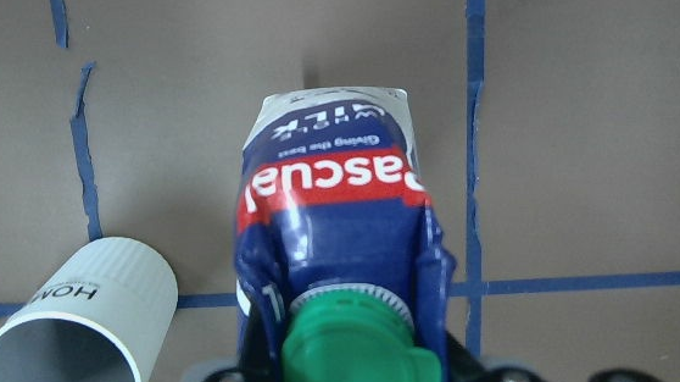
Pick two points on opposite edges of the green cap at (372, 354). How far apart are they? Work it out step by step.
True span ≈ 3.5 cm
Edges: (282, 354), (434, 354)
Span in pixels = 434 - 282 = 152 px
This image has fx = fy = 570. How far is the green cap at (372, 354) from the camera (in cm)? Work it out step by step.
Distance from the camera = focal length · true span / span in pixels = 570 · 3.5 / 152 = 13.1 cm
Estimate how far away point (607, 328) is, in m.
0.37
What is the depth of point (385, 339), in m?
0.13
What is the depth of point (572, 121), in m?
0.34
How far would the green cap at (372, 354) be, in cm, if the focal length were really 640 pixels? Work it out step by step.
Distance from the camera = focal length · true span / span in pixels = 640 · 3.5 / 152 = 14.7 cm
